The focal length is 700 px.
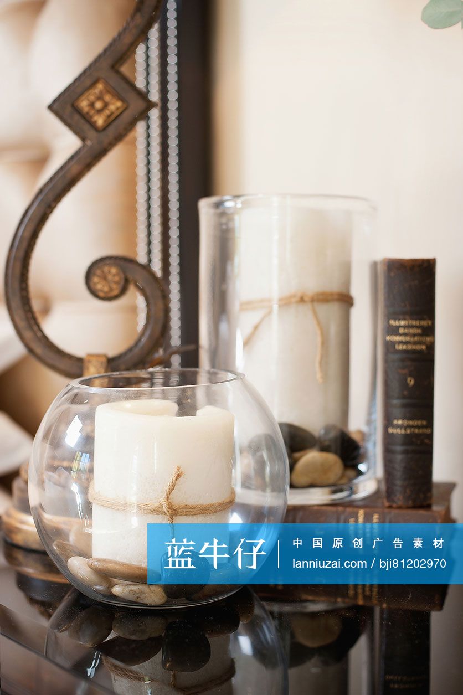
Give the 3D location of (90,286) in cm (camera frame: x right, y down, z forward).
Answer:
(-12, -5, 61)

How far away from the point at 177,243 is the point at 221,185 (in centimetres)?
9

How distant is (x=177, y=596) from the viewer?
440mm

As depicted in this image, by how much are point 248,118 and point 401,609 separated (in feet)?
1.98

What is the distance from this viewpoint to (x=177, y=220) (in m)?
0.90

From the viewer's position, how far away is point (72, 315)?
0.96 metres

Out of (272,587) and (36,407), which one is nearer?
(272,587)

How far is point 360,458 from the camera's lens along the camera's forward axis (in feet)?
2.05

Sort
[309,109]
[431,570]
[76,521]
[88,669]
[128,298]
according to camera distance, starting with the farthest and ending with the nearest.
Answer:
[128,298], [309,109], [431,570], [76,521], [88,669]

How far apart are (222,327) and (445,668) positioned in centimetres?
34

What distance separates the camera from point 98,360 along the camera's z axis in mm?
614

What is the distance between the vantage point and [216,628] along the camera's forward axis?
17.3 inches

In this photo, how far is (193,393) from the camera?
0.45m

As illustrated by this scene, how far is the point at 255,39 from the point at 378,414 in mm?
464

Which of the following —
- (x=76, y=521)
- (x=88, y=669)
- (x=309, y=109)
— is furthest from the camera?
(x=309, y=109)

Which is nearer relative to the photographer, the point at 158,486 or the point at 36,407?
the point at 158,486

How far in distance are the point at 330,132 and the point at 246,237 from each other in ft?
0.78

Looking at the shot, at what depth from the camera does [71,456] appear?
453 mm

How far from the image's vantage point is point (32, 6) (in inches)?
37.4

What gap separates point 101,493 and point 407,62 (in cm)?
54

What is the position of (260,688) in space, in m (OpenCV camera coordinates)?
(0.02, 0.18, 0.37)

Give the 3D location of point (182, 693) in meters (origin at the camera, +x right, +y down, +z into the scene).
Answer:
(-0.03, 0.18, 0.37)
